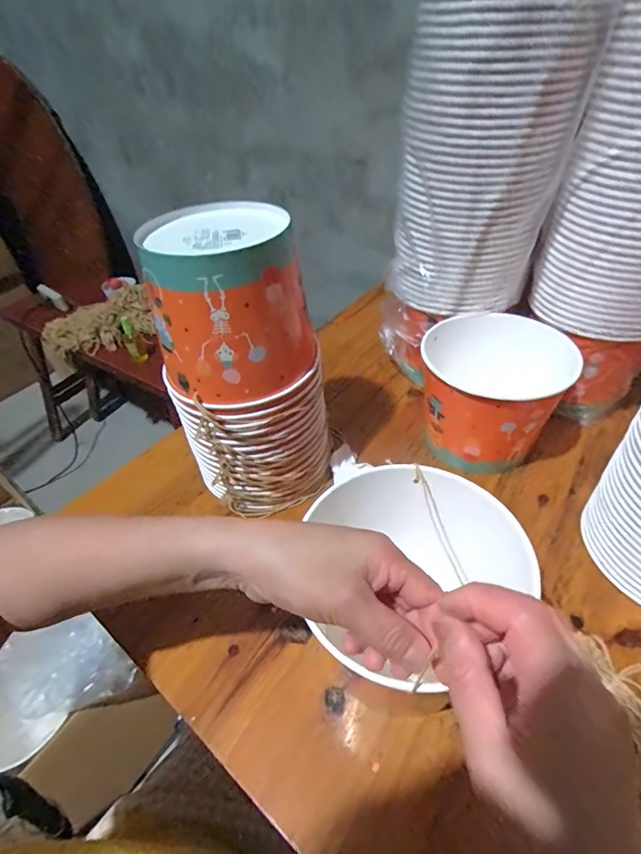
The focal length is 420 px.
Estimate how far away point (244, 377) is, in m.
0.37
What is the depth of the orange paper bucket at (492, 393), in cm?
51.1
